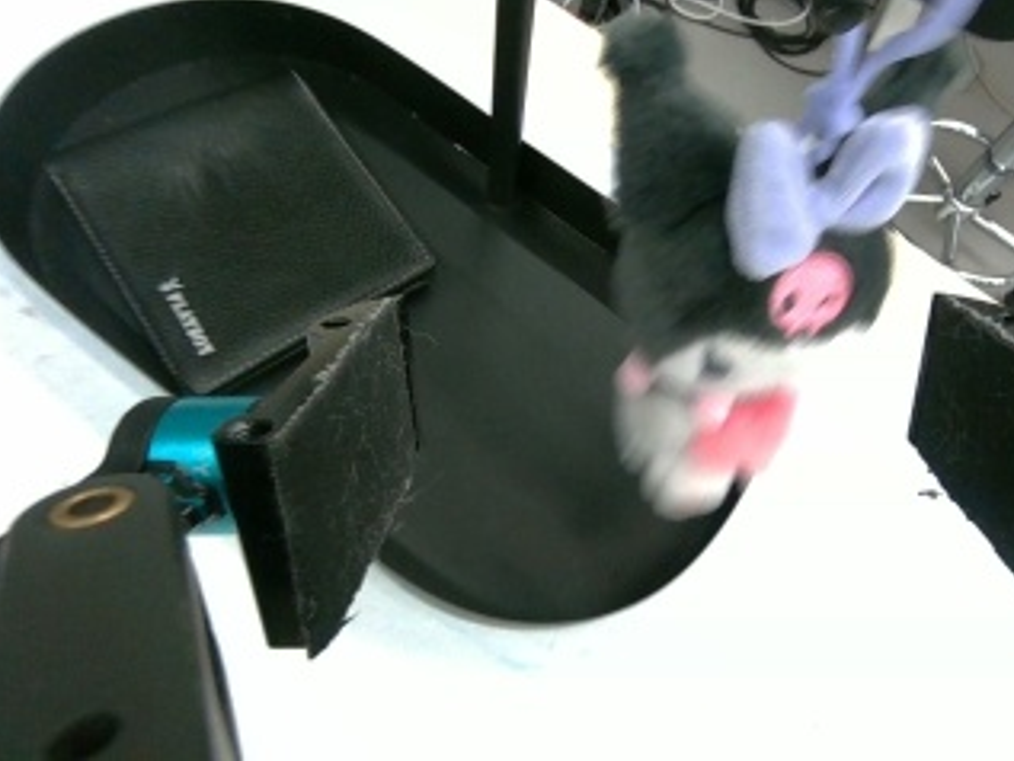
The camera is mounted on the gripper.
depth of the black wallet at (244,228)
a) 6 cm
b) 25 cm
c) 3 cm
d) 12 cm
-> b) 25 cm
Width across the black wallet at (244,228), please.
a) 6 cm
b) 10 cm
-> b) 10 cm
